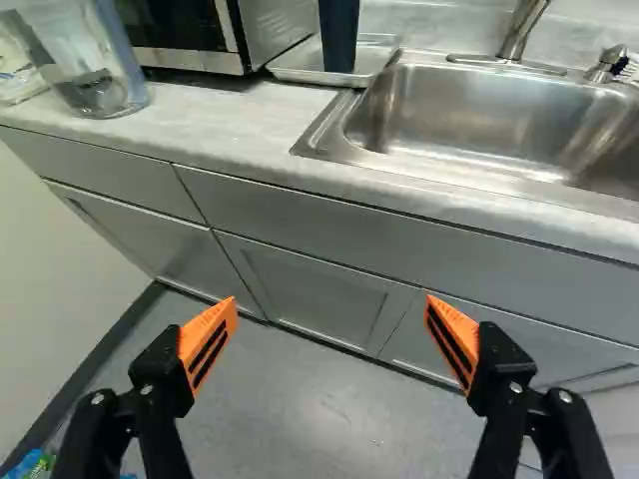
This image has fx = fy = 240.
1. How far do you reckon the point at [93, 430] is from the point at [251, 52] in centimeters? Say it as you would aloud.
fifty-six centimetres
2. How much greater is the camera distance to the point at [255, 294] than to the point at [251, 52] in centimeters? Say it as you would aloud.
thirty-five centimetres
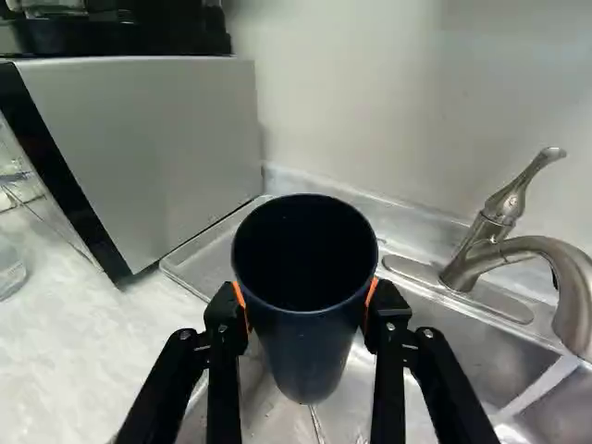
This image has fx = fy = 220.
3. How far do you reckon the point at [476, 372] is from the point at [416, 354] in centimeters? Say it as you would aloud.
forty-six centimetres
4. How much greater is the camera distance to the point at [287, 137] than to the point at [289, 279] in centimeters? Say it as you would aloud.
thirty-six centimetres
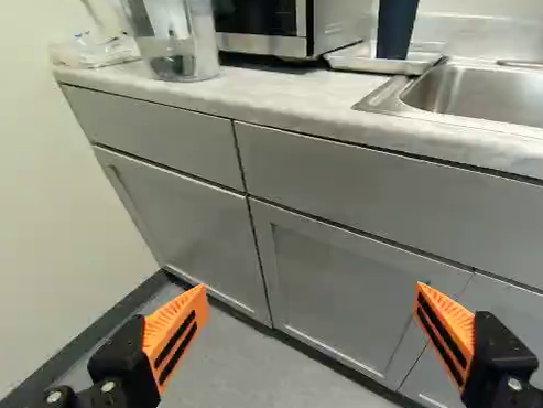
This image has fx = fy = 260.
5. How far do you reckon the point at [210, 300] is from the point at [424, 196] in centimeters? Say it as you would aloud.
one hundred four centimetres
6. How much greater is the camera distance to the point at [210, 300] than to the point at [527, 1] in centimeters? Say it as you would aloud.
fifty-seven centimetres
